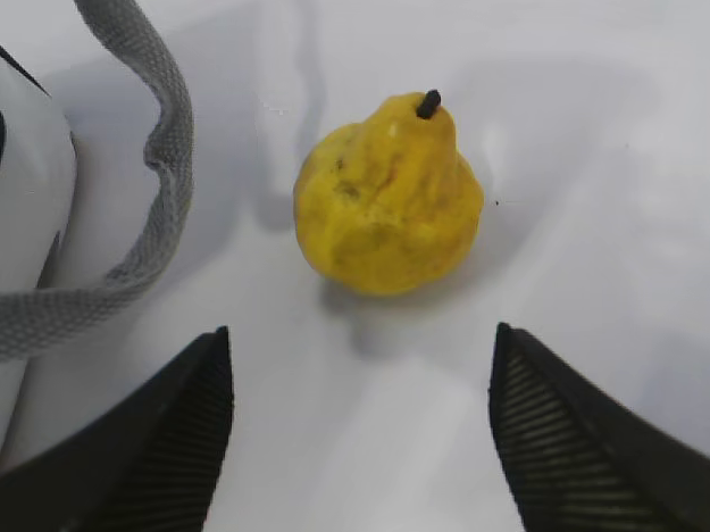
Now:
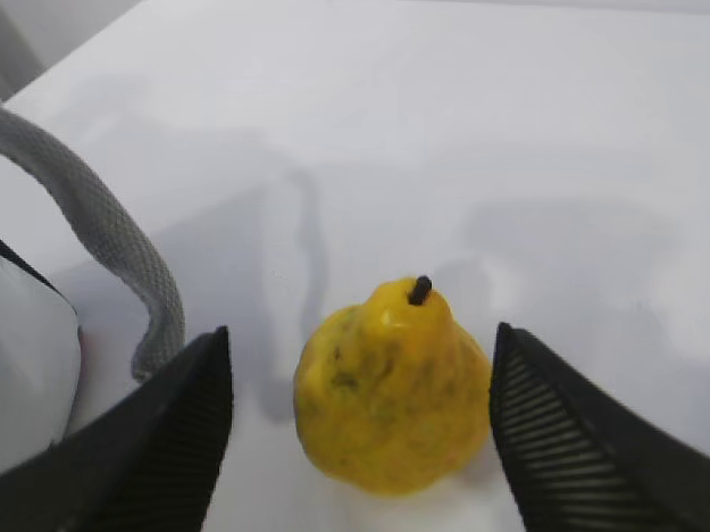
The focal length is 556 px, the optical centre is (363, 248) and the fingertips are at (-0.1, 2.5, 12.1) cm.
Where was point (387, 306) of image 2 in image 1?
[395, 118]
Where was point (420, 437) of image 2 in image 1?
[411, 244]
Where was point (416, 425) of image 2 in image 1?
[409, 233]
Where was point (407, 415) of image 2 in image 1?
[402, 223]
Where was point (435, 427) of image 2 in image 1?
[426, 236]
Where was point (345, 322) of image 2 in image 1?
[348, 136]
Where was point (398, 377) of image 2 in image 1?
[397, 188]
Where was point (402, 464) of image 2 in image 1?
[393, 267]
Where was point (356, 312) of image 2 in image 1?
[358, 127]
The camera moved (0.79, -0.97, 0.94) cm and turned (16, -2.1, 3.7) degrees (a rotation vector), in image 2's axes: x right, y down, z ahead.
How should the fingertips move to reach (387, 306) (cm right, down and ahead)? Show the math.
In image 1: (395, 118)
Lens distortion: small
Corrected for the turn = (395, 118) rotated by (-16, 2.1, -3.7) degrees = (411, 273)
Parallax in y = 273 − 306 = -33 px
Pixels from centre = 273 − 248 = 25 px
Depth = (focal length × move down − pixels from centre × move ahead) / parallax = (556 × (-0.97) − 25 × 0.94) / (-33) = (-539.32 − 23.5) / (-33) = -562.82 / (-33) = 17.1 cm
Right of the camera = (x − centre x) × depth / focal length = (387 − 363) × 17.1 / 556 = 0.7 cm
Down from the camera = (y − centre y) × depth / focal length = (306 − 248) × 17.1 / 556 = 1.8 cm
From the fingertips = (right, down, depth) − fingertips = (0.7, 1.8, 17.1) − (-0.1, 2.5, 12.1) = (0.8, -0.7, 5.0) cm
Between the fingers? no
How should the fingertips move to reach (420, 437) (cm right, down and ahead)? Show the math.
In image 1: (411, 244)
Lens distortion: small
Corrected for the turn = (411, 244) rotated by (-16, 2.1, -3.7) degrees = (439, 399)
Parallax in y = 399 − 437 = -38 px
Pixels from centre = 399 − 248 = 151 px
Depth = (focal length × move down − pixels from centre × move ahead) / parallax = (556 × (-0.97) − 151 × 0.94) / (-38) = (-539.32 − 141.94) / (-38) = -681.26 / (-38) = 17.9 cm
Right of the camera = (x − centre x) × depth / focal length = (420 − 363) × 17.9 / 556 = 1.8 cm
Down from the camera = (y − centre y) × depth / focal length = (437 − 248) × 17.9 / 556 = 6.1 cm
From the fingertips = (right, down, depth) − fingertips = (1.8, 6.1, 17.9) − (-0.1, 2.5, 12.1) = (1.9, 3.6, 5.8) cm
Between the fingers? no
